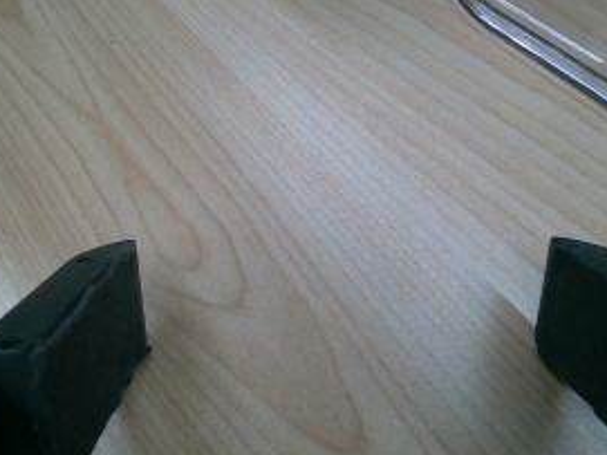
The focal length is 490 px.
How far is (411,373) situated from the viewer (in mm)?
96

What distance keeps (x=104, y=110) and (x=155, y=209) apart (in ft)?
0.115

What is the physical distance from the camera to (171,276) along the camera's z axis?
0.345ft

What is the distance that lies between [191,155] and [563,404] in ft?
0.320

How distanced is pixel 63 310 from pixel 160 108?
7.8 cm

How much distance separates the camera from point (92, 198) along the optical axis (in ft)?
0.375

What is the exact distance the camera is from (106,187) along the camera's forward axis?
116 millimetres

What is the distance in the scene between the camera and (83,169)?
11.8cm

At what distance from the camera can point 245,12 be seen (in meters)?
0.147

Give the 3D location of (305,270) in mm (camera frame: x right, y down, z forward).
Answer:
(0, 9, 106)

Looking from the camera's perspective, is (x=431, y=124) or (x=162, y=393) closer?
(x=162, y=393)

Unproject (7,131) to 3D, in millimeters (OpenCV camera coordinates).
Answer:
(-76, -25, 123)

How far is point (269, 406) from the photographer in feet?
0.304

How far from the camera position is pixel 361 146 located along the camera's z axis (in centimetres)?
12.3

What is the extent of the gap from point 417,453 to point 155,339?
0.055 meters

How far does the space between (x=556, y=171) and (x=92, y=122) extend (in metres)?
0.118

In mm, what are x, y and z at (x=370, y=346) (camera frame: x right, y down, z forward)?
(14, 24, 99)

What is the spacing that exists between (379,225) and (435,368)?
1.32 inches

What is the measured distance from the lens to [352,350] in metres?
0.098
